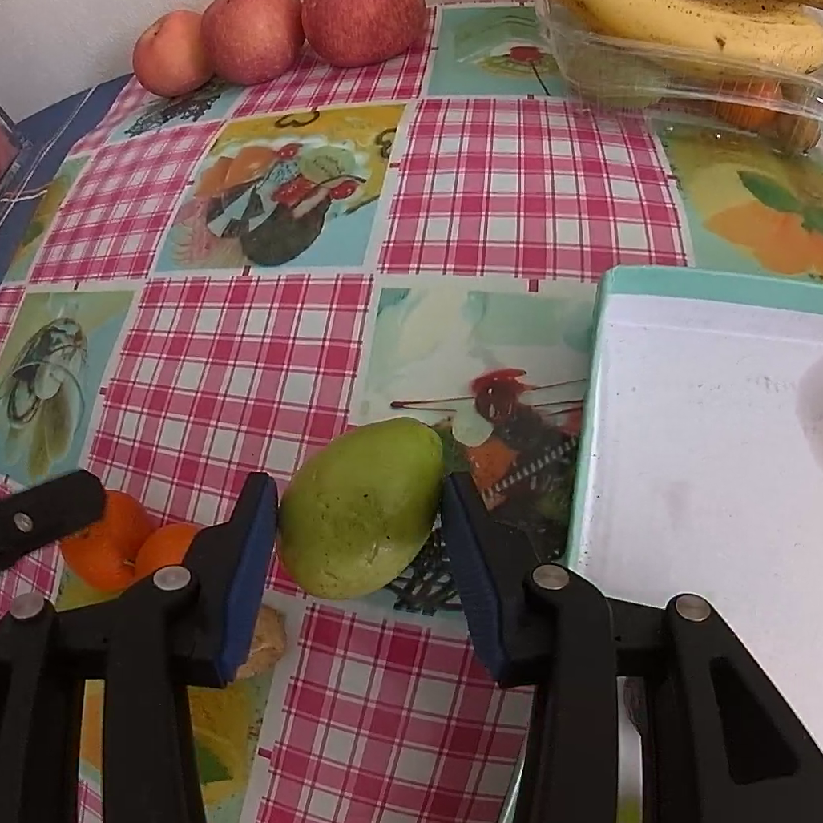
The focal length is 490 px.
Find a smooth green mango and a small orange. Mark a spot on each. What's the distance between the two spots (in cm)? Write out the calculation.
Smooth green mango: pixel (358, 508), depth ~ 10.8 cm
Small orange: pixel (167, 544), depth ~ 14.0 cm
Offset in the image plane ~ 6.5 cm
Depth offset = 14.0 - 10.8 = 3.2 cm
Distance = sqrt(offset in the image plane**2 + depth offset**2) = sqrt(6.5**2 + 3.2**2) = 7.2 cm
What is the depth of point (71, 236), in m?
0.28
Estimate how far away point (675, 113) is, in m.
0.18
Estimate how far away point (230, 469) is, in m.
0.18
